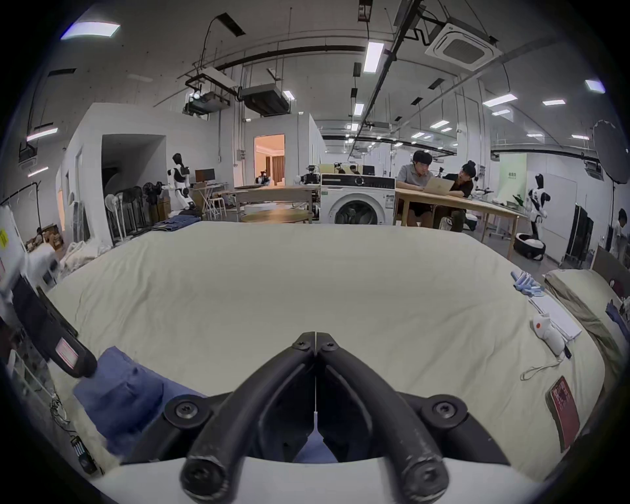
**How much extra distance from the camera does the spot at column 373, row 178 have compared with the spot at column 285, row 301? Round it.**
91 cm

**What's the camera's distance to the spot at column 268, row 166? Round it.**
615 cm

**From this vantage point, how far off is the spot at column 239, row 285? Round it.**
41 cm

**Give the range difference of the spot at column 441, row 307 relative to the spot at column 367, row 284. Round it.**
-10 cm

